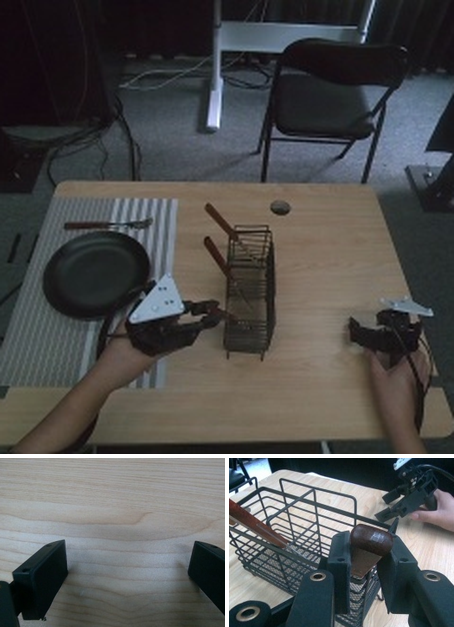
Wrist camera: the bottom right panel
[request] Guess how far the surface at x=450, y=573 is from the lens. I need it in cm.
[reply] 30.9cm
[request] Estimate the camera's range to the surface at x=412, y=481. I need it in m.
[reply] 0.372m
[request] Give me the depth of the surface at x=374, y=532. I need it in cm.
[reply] 8.5cm
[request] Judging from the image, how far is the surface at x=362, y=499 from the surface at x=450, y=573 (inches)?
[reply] 10.8in
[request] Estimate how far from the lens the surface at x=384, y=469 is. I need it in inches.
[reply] 48.2in
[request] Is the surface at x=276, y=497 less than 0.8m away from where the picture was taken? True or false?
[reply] true
